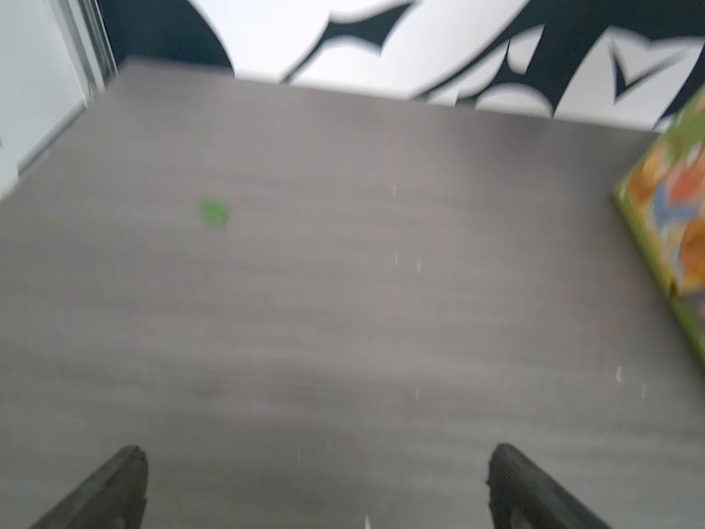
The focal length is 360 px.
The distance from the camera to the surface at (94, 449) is 14.1 cm.
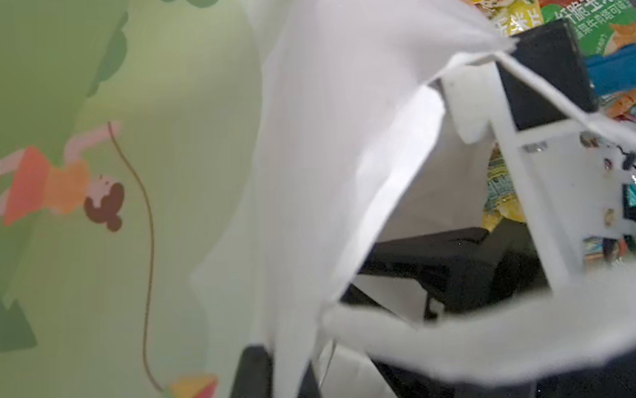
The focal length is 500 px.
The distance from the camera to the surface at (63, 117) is 13.5 cm.
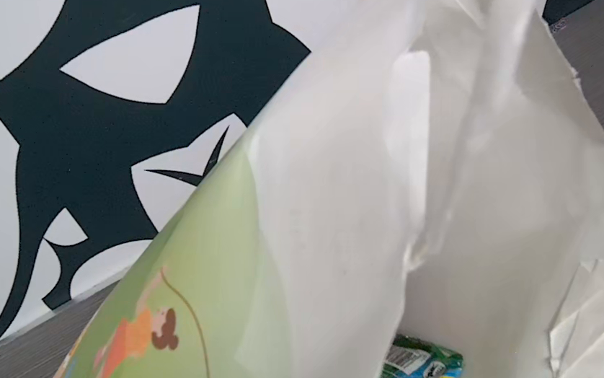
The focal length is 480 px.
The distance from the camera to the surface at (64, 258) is 45.9 cm.
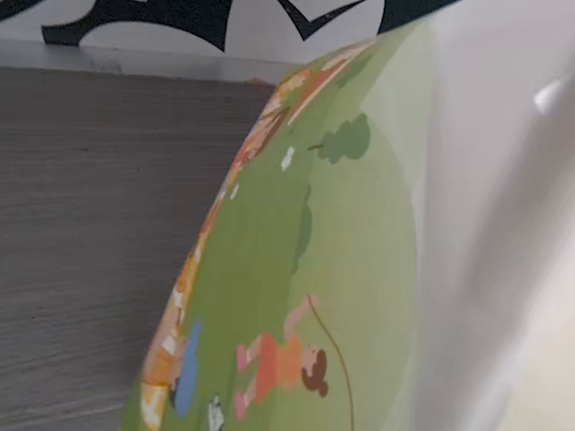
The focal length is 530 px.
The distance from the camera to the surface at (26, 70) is 42.0 cm.
